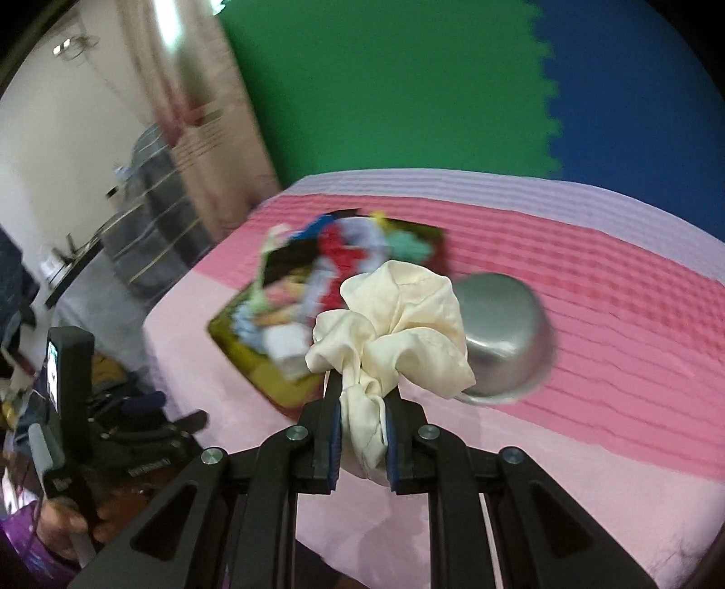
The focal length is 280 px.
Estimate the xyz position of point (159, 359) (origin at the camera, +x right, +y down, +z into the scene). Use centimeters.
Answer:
(-32.5, 8.7, 36.7)

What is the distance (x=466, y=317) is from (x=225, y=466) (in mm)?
190

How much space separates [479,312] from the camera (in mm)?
204

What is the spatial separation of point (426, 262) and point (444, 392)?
16.4cm

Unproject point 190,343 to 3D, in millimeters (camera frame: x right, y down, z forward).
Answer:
(-251, 56, 362)

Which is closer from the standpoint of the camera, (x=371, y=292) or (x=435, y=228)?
(x=371, y=292)

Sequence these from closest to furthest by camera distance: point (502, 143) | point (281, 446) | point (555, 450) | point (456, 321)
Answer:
point (281, 446) → point (456, 321) → point (555, 450) → point (502, 143)

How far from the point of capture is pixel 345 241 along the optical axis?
0.23 meters

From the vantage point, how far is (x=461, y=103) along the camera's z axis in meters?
0.39

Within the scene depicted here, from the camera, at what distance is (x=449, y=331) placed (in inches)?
4.61

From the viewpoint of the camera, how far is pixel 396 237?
0.930 feet

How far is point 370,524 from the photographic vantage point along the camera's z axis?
0.16 m

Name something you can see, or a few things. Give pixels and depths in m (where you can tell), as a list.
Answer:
- tin [254, 358]
- cream fabric scrunchie [398, 325]
- upturned steel bowl [502, 335]: 0.185 m

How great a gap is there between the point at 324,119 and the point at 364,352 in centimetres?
68.1

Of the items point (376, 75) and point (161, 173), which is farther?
point (161, 173)

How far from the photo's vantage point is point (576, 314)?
21.6 centimetres

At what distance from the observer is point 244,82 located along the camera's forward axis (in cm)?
58.3

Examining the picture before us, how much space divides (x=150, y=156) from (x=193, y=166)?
0.34 m
